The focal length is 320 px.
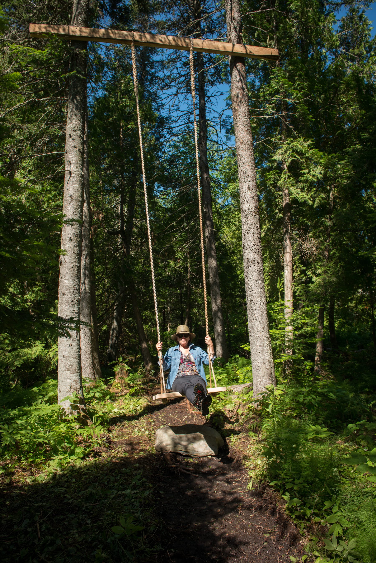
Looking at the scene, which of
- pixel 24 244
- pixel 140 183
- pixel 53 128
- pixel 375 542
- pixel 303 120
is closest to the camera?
pixel 375 542

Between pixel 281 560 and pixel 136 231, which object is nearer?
pixel 281 560

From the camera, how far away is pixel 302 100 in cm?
793

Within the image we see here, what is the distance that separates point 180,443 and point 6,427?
2324 millimetres

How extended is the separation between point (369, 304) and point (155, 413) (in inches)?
313

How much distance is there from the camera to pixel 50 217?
10.3 feet

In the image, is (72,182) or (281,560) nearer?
(281,560)

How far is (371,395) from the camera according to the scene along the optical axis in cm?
564

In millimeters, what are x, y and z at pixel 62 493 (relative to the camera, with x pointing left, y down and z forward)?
(1353, 2283, 3402)

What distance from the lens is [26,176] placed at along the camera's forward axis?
6.65m

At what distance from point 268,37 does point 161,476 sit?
421 inches

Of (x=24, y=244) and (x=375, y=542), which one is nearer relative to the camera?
(x=375, y=542)

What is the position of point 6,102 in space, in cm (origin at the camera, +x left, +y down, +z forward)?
(334, -330, 582)

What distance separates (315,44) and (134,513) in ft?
38.0

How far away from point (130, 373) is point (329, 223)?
22.6 feet

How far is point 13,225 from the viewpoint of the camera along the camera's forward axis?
2914mm

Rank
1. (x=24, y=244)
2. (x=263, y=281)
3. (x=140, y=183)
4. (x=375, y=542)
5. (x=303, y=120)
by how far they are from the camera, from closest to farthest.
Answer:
1. (x=375, y=542)
2. (x=24, y=244)
3. (x=263, y=281)
4. (x=303, y=120)
5. (x=140, y=183)

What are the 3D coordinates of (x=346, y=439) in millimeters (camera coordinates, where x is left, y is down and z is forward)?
(-1978, 1977, 3945)

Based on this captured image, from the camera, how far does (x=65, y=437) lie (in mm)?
4336

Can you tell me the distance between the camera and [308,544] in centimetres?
275

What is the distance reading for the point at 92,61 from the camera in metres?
7.28

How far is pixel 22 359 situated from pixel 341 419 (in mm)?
6880

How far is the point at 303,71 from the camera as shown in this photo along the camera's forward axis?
838 cm
